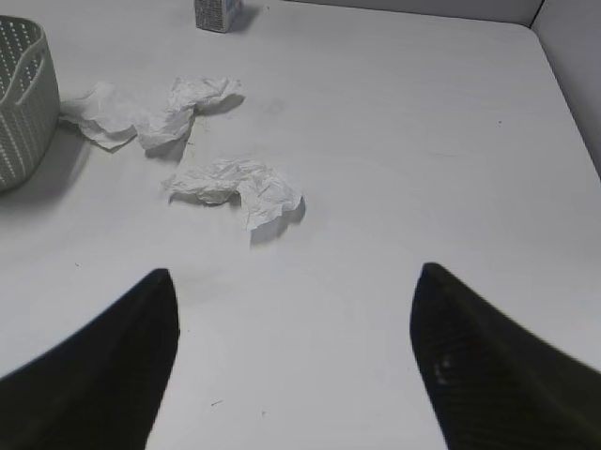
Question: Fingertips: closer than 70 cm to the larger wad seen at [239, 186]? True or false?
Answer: True.

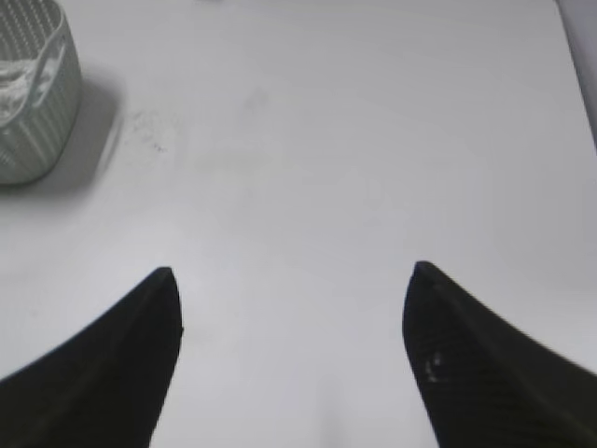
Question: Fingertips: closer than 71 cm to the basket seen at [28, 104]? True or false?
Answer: True.

